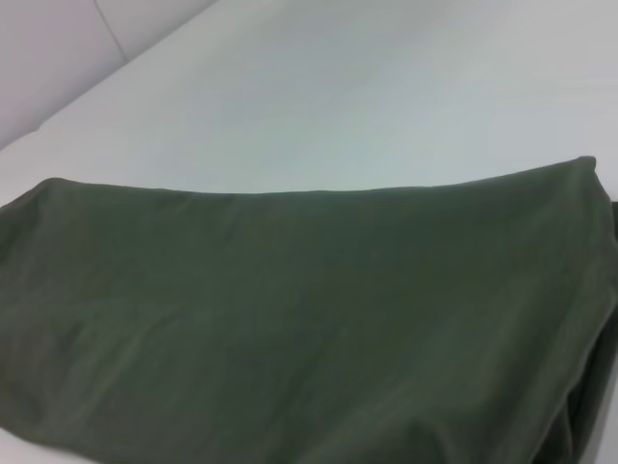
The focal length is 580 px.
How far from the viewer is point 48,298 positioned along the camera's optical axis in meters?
0.447

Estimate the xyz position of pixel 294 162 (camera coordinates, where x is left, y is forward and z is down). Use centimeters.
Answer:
(1.6, 49.1, -5.9)

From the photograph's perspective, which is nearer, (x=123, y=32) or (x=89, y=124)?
(x=89, y=124)

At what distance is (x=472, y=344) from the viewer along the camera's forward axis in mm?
267

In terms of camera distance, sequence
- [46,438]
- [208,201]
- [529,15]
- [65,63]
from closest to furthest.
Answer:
[46,438] → [208,201] → [529,15] → [65,63]

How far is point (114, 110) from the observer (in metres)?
0.824

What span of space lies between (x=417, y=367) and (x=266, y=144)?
322mm

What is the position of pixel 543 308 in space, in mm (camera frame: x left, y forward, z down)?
(-105, 270, 34)

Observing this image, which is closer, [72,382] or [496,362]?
[496,362]

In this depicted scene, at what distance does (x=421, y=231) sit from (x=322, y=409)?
0.128 metres

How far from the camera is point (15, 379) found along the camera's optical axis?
1.239 feet

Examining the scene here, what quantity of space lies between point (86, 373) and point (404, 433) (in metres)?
0.208

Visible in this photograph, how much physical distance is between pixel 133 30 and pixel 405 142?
76.2 cm

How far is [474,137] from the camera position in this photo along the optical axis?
1.376 feet

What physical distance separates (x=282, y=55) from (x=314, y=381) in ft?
1.817

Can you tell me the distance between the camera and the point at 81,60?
3.184 feet

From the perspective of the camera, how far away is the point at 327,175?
45.3 centimetres

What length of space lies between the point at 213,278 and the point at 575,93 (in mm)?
285

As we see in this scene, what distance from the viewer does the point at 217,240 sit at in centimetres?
43.0

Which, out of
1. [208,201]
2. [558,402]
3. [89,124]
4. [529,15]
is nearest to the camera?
[558,402]

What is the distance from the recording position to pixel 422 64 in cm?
56.3

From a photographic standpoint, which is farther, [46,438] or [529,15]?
[529,15]

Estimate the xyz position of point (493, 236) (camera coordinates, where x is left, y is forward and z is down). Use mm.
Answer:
(-99, 323, 2)
